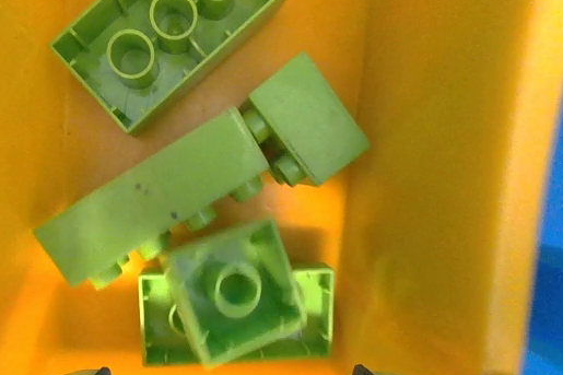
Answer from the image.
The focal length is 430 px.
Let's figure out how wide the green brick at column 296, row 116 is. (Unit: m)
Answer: 0.022 m
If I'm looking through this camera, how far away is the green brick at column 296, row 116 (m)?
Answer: 0.112 m
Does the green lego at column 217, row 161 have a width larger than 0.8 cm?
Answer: Yes
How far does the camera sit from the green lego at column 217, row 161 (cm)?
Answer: 11.2 cm
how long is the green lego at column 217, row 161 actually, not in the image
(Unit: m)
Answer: 0.062 m
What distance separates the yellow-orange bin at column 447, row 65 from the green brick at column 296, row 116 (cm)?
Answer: 3.6 cm
